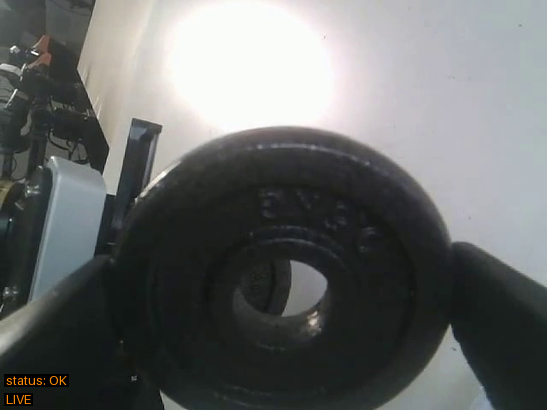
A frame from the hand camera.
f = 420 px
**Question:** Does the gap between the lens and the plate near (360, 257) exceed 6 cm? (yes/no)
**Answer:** yes

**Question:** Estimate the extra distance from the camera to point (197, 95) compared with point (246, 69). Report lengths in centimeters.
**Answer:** 11.7 cm

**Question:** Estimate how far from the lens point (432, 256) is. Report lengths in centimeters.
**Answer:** 9.5 cm

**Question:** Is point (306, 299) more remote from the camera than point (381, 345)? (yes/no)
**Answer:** yes

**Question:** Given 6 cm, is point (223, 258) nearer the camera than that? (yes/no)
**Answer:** no

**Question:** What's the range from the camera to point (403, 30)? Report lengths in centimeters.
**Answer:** 28.8 cm

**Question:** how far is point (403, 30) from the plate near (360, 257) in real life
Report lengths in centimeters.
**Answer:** 23.9 cm

